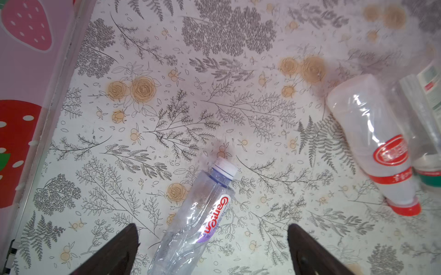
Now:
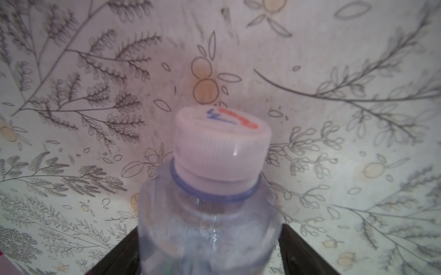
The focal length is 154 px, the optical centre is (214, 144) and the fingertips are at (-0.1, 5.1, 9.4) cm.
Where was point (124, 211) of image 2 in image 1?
[161, 191]
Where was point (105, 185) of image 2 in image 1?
[161, 174]
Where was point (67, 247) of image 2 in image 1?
[101, 207]
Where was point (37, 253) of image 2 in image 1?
[68, 207]
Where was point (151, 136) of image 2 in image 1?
[195, 161]
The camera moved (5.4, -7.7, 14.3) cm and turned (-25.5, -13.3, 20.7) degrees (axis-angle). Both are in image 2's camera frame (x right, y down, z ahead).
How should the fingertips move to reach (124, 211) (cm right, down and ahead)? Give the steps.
Match in image 1: (161, 191)
Lens distortion: small
Corrected for the turn = (161, 191) rotated by (25.5, 13.3, -20.7) degrees = (206, 130)
Shift in x = 206 - 124 = 82 px
Pixels from centre = 206 - 214 = -8 px
Depth = (focal length * move right - pixels from centre * move ahead) / shift = (154 * 5.4 - (-8) * 14.3) / 82 = (831.6 - (-114.4)) / 82 = 946 / 82 = 11.5 cm
Right of the camera ≈ -6.7 cm
Down from the camera ≈ 4.7 cm
From the fingertips = (right, down, depth) - fingertips = (-6.7, 4.7, 11.5) - (-0.1, 5.1, 9.4) = (-6.6, -0.4, 2.1) cm
Is that point where the fingertips would close? no
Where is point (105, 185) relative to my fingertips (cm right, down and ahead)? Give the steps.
Match in image 1: (161, 174)
Lens distortion: small
Corrected for the turn = (161, 174) rotated by (25.5, 13.3, -20.7) degrees = (200, 116)
Shift in x = 200 - 105 = 95 px
Pixels from centre = 200 - 214 = -14 px
Depth = (focal length * move right - pixels from centre * move ahead) / shift = (154 * 5.4 - (-14) * 14.3) / 95 = (831.6 - (-200.2)) / 95 = 1031.8 / 95 = 10.9 cm
Right of the camera ≈ -7.7 cm
Down from the camera ≈ 2.7 cm
From the fingertips = (right, down, depth) - fingertips = (-7.7, 2.7, 10.9) - (-0.1, 5.1, 9.4) = (-7.6, -2.4, 1.5) cm
Is that point where the fingertips would close? no
